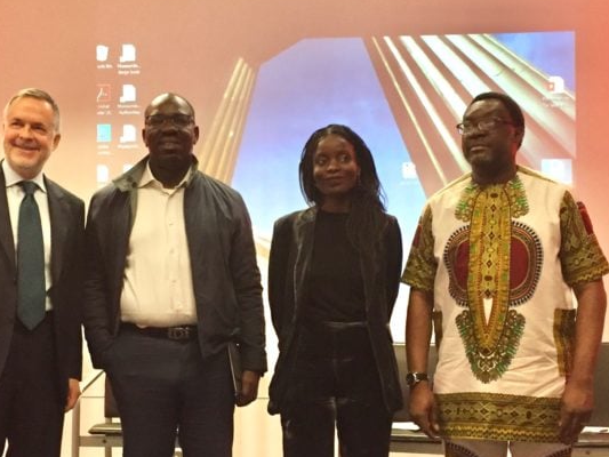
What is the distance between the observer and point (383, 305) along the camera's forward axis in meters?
2.47

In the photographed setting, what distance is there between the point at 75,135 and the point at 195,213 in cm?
238

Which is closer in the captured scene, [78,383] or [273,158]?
[78,383]

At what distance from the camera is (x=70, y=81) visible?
15.6 ft

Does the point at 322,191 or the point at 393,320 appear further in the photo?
the point at 393,320

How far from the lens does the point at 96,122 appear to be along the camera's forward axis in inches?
185

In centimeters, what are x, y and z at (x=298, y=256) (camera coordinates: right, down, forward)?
(-2, 9, 249)

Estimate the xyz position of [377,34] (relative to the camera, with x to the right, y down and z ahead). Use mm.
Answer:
(406, -1080, 4721)

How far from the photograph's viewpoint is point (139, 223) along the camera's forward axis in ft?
8.47

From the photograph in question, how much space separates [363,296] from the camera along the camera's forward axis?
244 centimetres

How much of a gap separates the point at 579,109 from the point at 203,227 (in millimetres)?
2849

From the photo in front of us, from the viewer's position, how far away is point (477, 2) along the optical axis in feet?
15.6

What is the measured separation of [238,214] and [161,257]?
30 centimetres

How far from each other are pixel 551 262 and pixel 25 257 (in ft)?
5.02

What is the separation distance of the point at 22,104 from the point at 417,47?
9.00 ft

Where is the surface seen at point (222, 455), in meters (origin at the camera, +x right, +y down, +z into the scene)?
(-0.26, 0.71, 2.47)

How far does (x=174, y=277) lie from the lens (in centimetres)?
253

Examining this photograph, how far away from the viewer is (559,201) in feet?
7.48

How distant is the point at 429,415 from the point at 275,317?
0.56m

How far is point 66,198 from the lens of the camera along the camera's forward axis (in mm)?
2604

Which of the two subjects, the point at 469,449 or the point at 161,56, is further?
the point at 161,56
